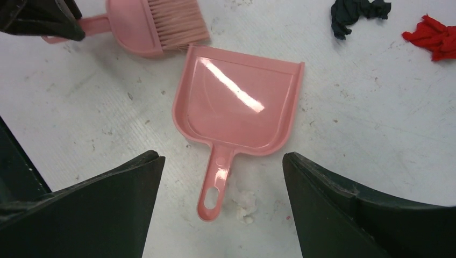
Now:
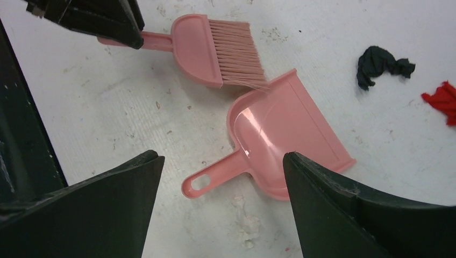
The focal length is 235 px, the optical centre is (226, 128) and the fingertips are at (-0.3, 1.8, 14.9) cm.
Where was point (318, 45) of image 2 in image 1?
[286, 1]
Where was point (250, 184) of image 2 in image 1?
[240, 159]
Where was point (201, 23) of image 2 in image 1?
out of view
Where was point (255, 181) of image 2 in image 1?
[246, 153]
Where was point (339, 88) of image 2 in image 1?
[315, 43]
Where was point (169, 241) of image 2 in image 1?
[167, 231]
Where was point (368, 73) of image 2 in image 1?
[342, 22]
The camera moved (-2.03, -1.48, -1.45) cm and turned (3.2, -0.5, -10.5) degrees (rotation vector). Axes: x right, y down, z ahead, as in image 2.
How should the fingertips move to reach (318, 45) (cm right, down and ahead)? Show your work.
In image 1: (286, 1)
Lens distortion: small
Without the rotation = (286, 1) rotated by (-3.2, 0.5, 10.5) degrees = (307, 30)
Disparity in y = 30 - 45 = -15 px
Pixels from centre = 30 - 128 = -98 px
Depth = (focal length * move down - pixels from centre * move ahead) / disparity = (235 * (-1.48) - (-98) * (-1.45)) / (-15) = (-347.8 - 142.1) / (-15) = -489.9 / (-15) = 32.7 cm
Right of the camera: about 13.0 cm
Down from the camera: about -11.7 cm
Offset = (right, down, depth) - fingertips = (13.0, -11.7, 32.7) - (-0.3, 1.8, 14.9) = (13.3, -13.5, 17.8) cm
Between the fingers? no
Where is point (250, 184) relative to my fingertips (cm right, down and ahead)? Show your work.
In image 1: (240, 159)
Lens distortion: small
Without the rotation = (240, 159) rotated by (-3.2, 0.5, 10.5) degrees = (235, 175)
Disparity in x = 235 - 250 = -15 px
Pixels from centre = 235 - 226 = 9 px
Depth = (focal length * move right - pixels from centre * move ahead) / disparity = (235 * (-2.03) - 9 * (-1.45)) / (-15) = (-477.05 - (-13.05)) / (-15) = -464 / (-15) = 30.9 cm
Right of the camera = (x - centre x) * depth / focal length = (250 - 226) * 30.9 / 235 = 3.2 cm
Down from the camera = (y - centre y) * depth / focal length = (184 - 128) * 30.9 / 235 = 7.4 cm
Offset = (right, down, depth) - fingertips = (3.2, 7.4, 30.9) - (-0.3, 1.8, 14.9) = (3.5, 5.6, 16.0) cm
Between the fingers? no
